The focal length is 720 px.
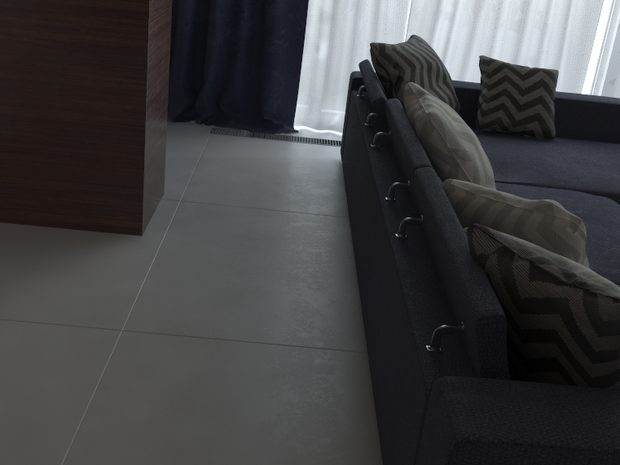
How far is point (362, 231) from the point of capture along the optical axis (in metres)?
2.58

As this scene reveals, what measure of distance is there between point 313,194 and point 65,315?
4.82ft

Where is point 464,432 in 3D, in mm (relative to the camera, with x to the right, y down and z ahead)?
(247, 317, 1179)

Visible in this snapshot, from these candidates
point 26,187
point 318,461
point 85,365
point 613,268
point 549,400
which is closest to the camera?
point 549,400

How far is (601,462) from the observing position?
1182mm

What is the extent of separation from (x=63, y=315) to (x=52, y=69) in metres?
0.91

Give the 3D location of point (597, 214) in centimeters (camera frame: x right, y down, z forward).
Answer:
(107, -7, 269)

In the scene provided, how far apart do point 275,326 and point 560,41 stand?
2.79 meters

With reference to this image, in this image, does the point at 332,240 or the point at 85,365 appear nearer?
the point at 85,365

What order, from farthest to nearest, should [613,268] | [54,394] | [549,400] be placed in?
[613,268]
[54,394]
[549,400]

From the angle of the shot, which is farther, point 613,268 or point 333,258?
point 333,258

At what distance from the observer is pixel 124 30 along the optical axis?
2496mm

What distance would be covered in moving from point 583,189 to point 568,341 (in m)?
1.82

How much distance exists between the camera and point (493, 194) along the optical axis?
186 cm

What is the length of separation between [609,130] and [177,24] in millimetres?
2444

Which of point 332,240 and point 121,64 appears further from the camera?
point 332,240

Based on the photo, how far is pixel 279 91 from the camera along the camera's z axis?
4242mm

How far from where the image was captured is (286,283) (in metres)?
2.60

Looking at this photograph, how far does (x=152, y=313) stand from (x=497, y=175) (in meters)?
1.56

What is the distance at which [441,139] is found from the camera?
2.31 meters

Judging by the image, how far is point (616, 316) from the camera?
4.02 ft

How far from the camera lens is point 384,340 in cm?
189

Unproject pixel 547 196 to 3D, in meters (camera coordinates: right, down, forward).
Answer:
(0.93, -0.14, 2.81)
